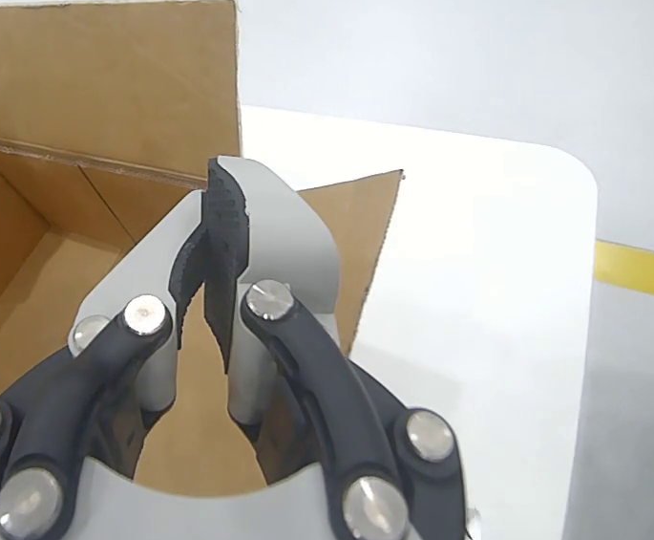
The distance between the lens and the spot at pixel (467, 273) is 44.0 centimetres.
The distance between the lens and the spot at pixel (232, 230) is 10.5 centimetres.
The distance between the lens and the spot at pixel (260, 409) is 10.0 centimetres.
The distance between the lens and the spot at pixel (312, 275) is 10.1 centimetres.
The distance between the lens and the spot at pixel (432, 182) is 48.4 centimetres.
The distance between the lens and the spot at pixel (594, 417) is 95.3 centimetres.
